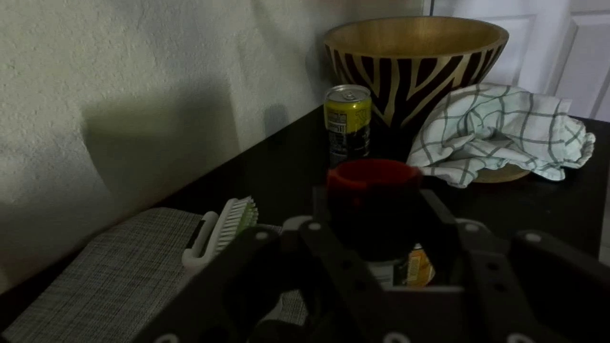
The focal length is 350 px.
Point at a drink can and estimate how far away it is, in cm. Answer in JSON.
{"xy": [348, 119], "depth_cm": 41.2}
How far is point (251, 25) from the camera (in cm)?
55.6
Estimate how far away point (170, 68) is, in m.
0.469
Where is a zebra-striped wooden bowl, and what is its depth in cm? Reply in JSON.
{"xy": [420, 85], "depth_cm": 53.6}
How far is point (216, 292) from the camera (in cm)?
9.1
